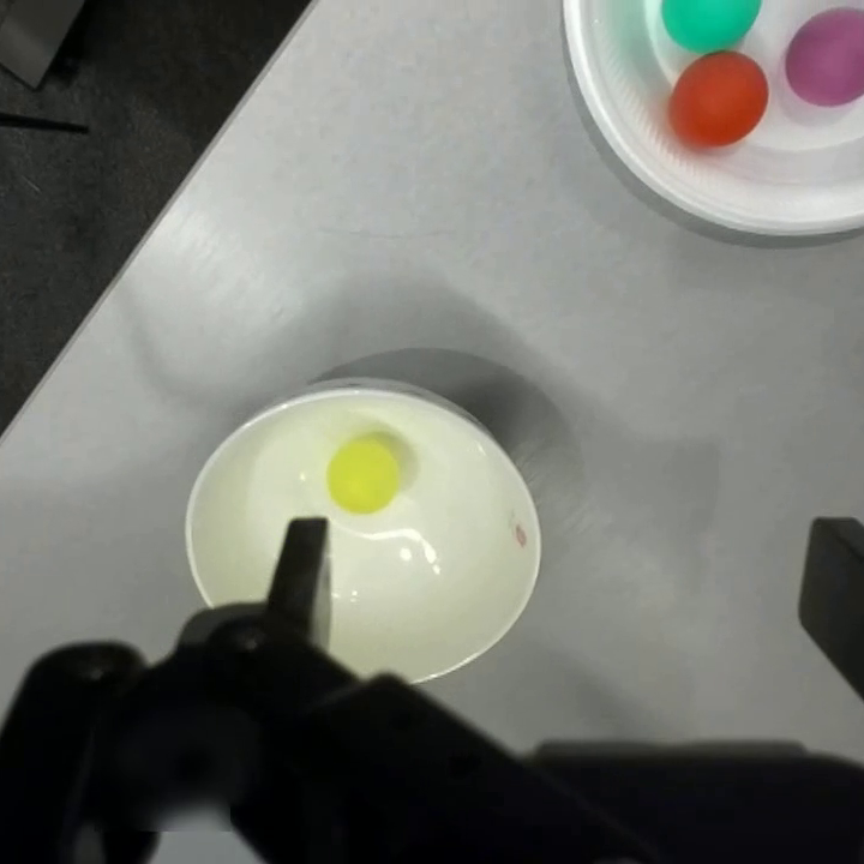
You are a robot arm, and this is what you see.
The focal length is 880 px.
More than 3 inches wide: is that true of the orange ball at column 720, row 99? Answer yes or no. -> No.
